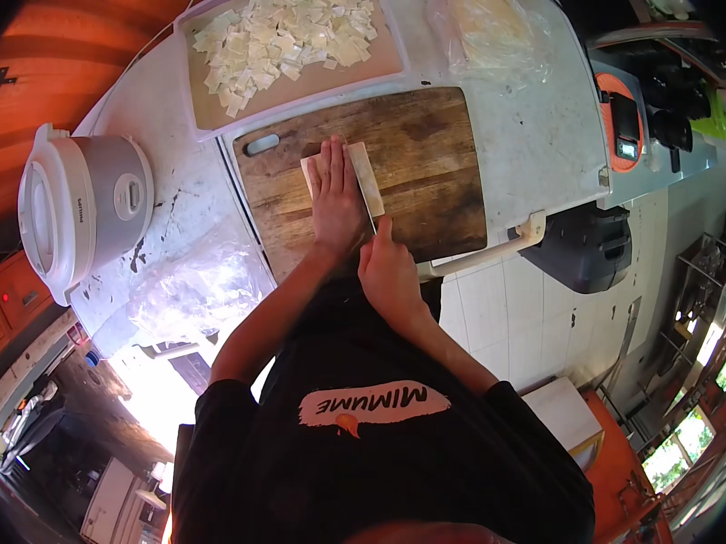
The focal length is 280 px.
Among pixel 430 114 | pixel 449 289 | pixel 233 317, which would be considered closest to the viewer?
pixel 430 114

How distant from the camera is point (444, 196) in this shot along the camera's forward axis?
0.445 meters

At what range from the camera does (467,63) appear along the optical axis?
0.324 m

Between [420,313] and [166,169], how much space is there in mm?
528

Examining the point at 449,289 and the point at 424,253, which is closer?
the point at 424,253

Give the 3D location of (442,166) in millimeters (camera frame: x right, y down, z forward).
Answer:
(132, -175, 428)

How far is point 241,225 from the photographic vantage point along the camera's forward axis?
1.544ft

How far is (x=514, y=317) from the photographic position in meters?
1.622

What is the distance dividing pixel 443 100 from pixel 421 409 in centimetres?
43.7

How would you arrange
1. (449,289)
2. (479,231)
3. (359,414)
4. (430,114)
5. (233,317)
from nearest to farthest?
(359,414), (430,114), (479,231), (233,317), (449,289)

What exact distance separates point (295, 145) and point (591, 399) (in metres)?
3.315

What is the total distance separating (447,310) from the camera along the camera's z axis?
5.245ft

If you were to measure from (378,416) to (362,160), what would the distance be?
33.4cm

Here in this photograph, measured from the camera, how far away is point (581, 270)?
2.623ft

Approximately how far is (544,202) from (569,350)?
6.674 ft

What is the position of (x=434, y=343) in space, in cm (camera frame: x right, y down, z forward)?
(9.0, 9.0, 33.6)

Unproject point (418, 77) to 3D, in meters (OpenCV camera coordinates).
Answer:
(0.093, -0.328, 0.380)

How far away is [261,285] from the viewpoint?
0.506 meters

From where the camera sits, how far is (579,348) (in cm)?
179.4

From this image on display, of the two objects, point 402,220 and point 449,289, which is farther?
point 449,289

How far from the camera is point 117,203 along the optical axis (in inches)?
12.23

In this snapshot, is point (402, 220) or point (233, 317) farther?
point (233, 317)

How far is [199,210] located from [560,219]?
1136 millimetres
